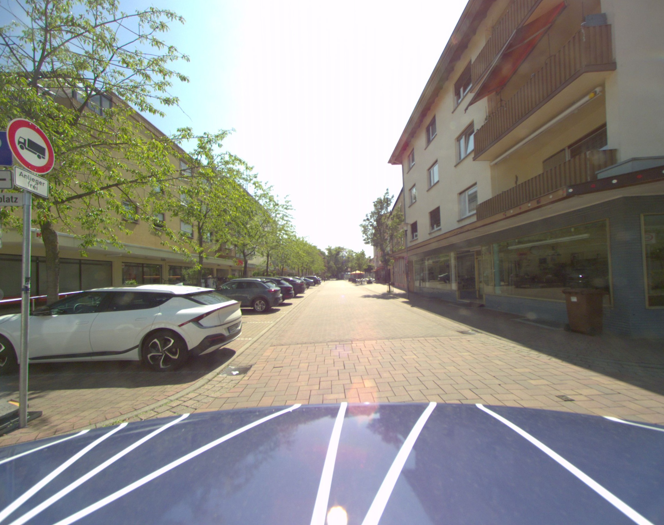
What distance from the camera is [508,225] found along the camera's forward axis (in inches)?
325

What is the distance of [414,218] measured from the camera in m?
20.0

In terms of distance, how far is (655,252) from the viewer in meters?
9.44

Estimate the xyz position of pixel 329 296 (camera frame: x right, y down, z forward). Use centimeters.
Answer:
(-8, 273, 2072)

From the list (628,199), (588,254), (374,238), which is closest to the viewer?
(628,199)

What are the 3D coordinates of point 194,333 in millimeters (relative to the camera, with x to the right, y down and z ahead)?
(-2428, 1278, 4785)

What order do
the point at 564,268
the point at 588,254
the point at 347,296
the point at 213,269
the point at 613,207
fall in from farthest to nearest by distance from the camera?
the point at 213,269 > the point at 347,296 > the point at 564,268 > the point at 588,254 > the point at 613,207

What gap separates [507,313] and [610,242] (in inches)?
168

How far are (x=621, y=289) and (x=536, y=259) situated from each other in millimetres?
8457

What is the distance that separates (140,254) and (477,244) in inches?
705

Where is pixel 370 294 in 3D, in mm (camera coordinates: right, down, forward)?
(3375, 2718, 21968)

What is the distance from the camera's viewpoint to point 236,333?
230 inches

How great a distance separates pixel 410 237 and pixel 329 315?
40.9 feet

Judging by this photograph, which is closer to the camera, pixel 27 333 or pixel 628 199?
pixel 27 333

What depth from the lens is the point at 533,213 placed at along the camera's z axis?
20.6 ft

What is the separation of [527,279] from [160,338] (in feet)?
46.5

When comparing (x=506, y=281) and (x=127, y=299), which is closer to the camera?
(x=127, y=299)

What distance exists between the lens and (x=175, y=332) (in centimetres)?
474

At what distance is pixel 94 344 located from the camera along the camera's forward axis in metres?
4.74

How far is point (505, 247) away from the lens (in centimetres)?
1098

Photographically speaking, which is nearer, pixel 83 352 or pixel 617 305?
pixel 83 352

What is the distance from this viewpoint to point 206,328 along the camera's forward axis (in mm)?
4917

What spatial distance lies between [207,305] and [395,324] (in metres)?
6.02
